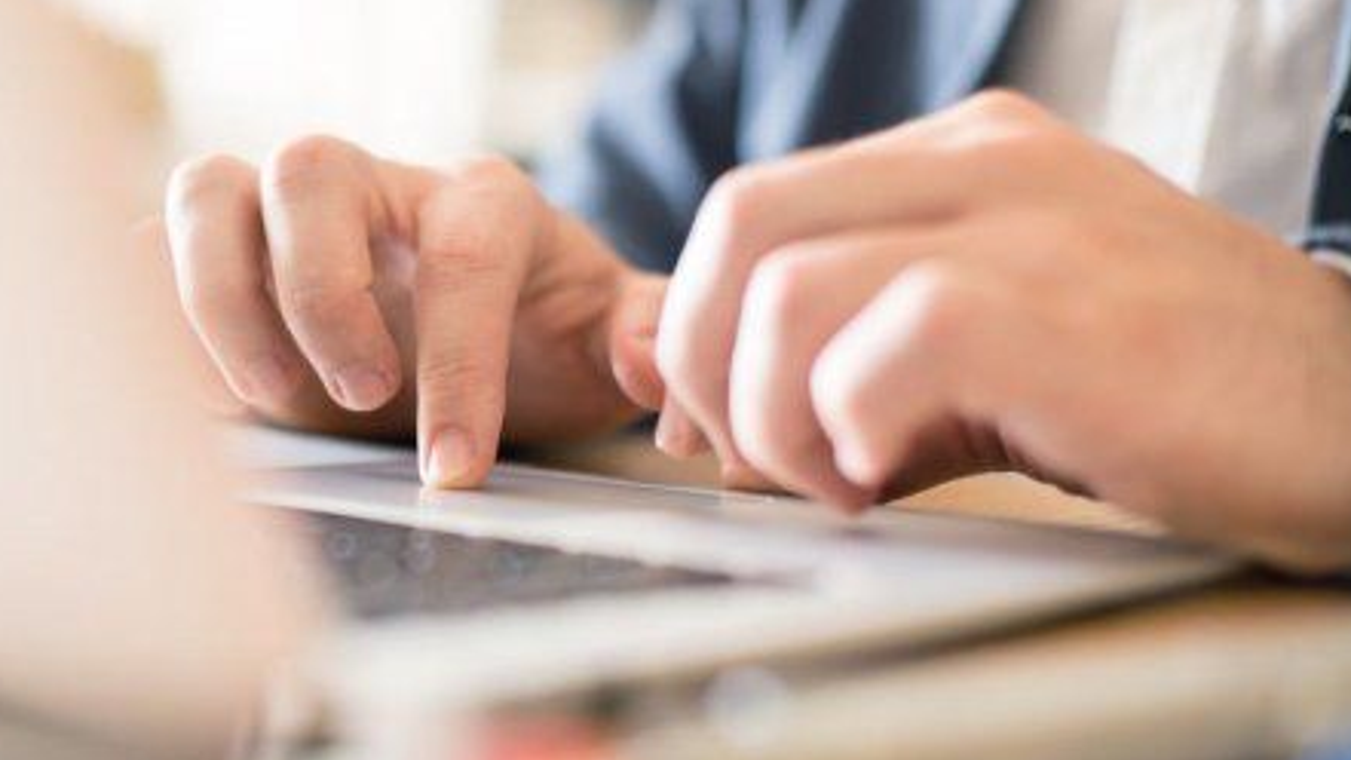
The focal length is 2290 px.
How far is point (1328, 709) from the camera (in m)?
0.32
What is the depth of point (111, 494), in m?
0.34
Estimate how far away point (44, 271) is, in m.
0.35
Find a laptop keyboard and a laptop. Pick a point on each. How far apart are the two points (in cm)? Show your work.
Laptop keyboard: pixel (470, 571), depth ≈ 39.5 cm
Laptop: pixel (654, 577), depth ≈ 38.0 cm
Offset in the image plane ≈ 3.0 cm
Depth offset = 39.5 − 38.0 = 1.5 cm
Total distance = √(offset in the image plane² + depth offset²) = √(3.0² + 1.5²) = 3.4 cm
